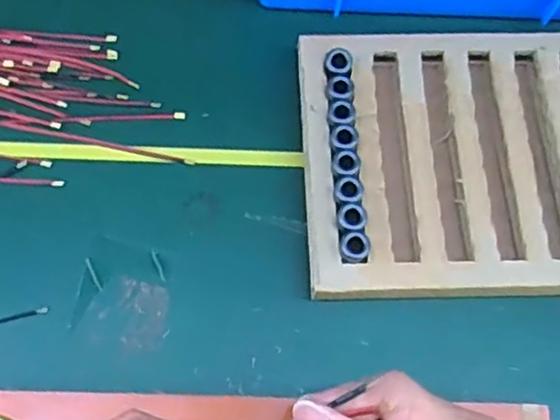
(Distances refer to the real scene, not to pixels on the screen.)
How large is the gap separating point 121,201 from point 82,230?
0.03 metres

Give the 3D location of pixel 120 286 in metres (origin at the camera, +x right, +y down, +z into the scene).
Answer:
(-0.096, 0.046, 0.408)

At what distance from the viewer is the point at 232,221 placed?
0.43 meters

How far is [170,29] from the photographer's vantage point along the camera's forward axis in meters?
0.48

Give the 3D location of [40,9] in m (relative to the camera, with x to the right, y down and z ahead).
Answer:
(-0.170, -0.142, 0.481)

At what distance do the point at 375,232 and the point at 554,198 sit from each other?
0.398ft

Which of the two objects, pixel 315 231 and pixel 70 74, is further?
pixel 70 74

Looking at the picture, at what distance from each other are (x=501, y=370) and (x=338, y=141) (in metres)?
0.17

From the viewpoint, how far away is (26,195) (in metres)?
0.42

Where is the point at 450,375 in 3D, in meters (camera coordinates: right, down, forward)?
(0.099, 0.096, 0.394)

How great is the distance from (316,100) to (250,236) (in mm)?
96

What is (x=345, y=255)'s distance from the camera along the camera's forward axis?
1.293 feet

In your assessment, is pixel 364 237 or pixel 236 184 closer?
pixel 364 237

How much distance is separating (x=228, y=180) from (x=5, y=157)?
0.14 m

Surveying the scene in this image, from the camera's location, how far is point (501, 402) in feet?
1.28

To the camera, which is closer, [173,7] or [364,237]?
[364,237]

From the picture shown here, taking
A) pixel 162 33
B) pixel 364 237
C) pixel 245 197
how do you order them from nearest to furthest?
pixel 364 237 < pixel 245 197 < pixel 162 33

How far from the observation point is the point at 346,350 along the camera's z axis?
398 mm

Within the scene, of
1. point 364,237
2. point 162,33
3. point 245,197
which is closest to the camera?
point 364,237

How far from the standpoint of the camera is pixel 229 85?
1.514 feet

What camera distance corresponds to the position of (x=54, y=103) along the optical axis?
44.9 cm

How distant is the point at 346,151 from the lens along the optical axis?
40.9 centimetres

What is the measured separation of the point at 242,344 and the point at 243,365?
0.01 meters
